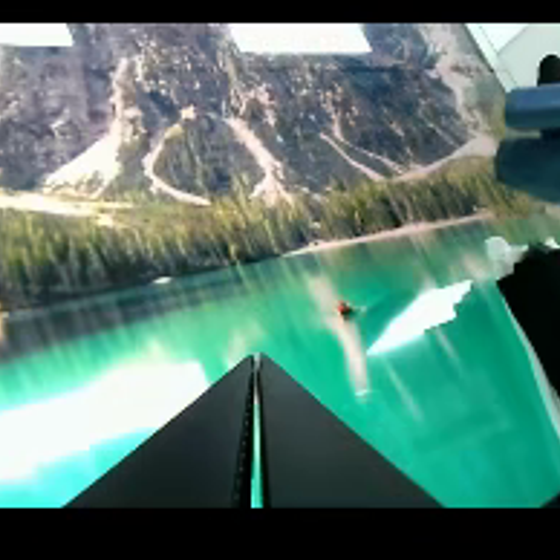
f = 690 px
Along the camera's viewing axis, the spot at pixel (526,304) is 92.3 cm out.
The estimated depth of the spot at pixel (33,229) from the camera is 64.8 cm.
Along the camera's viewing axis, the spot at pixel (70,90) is 74.7 cm out.
